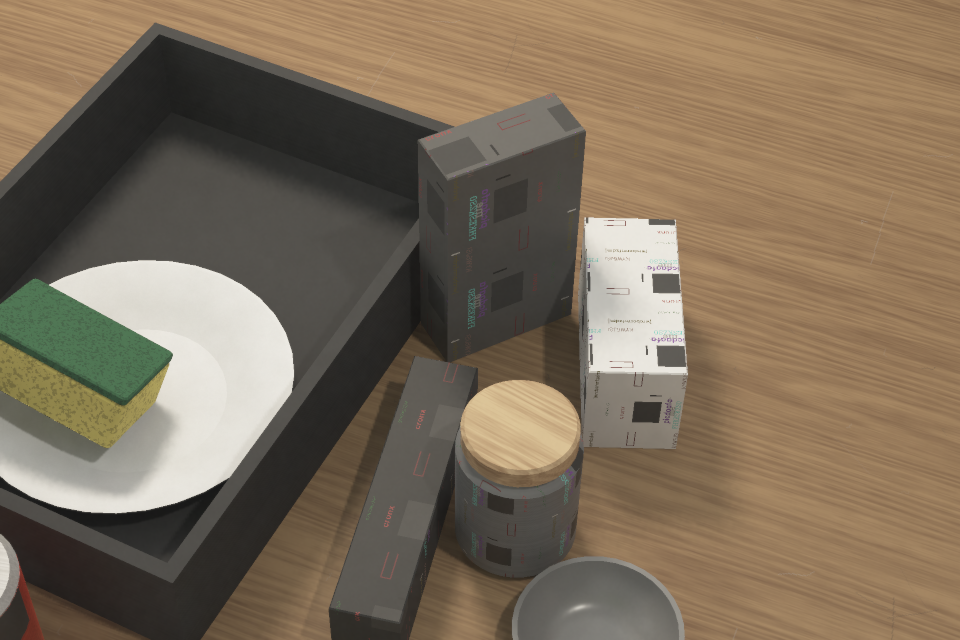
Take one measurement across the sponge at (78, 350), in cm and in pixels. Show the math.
Physical span ≈ 7.2 cm
Edges: (44, 414), (99, 313)
Span in the image = √((99 - 44)² + (414 - 313)²) = 115 px
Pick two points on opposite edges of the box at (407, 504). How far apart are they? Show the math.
Physical span ≈ 4.8 cm
Edges: (368, 493), (445, 516)
Span in the image = √((445 - 368)² + (516 - 493)²) = 80 px
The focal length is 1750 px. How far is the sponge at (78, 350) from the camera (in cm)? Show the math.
Depth = focal length × physical span / span in the image = 1750 × 7.2 / 115 = 109.6 cm
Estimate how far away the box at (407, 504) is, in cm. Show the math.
Depth = focal length × physical span / span in the image = 1750 × 4.8 / 80 = 105.0 cm
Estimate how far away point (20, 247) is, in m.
1.137
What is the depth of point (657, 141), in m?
1.249
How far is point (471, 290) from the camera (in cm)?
106.9
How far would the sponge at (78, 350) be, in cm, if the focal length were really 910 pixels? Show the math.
Depth = focal length × physical span / span in the image = 910 × 7.2 / 115 = 57.0 cm
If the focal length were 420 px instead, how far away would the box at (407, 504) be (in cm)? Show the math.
Depth = focal length × physical span / span in the image = 420 × 4.8 / 80 = 25.2 cm
